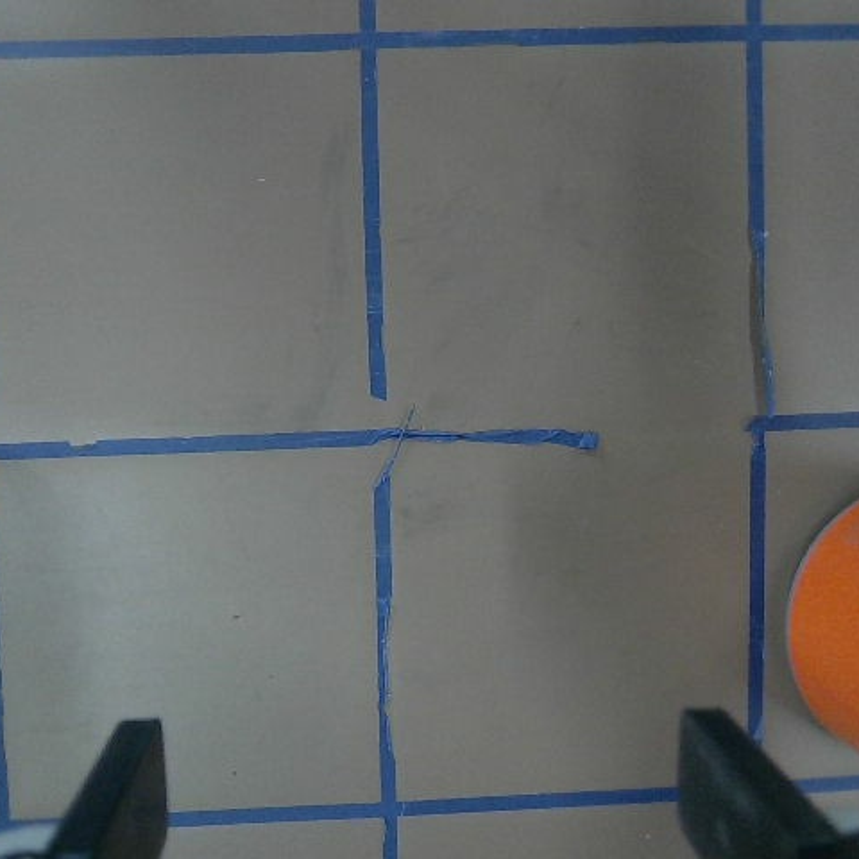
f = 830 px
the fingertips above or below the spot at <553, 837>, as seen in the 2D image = above
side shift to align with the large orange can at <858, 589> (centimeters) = right: 26.6
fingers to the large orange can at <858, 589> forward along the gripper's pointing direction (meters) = 0.300
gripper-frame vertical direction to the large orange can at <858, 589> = down
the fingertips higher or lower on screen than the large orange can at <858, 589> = lower
